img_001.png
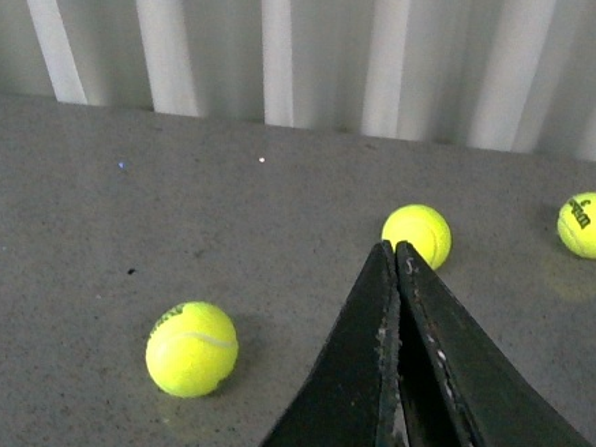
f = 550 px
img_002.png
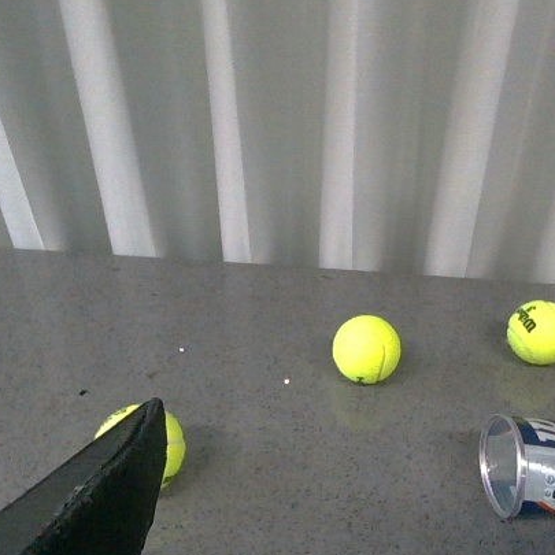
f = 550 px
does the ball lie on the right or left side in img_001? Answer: left
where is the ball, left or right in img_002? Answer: right
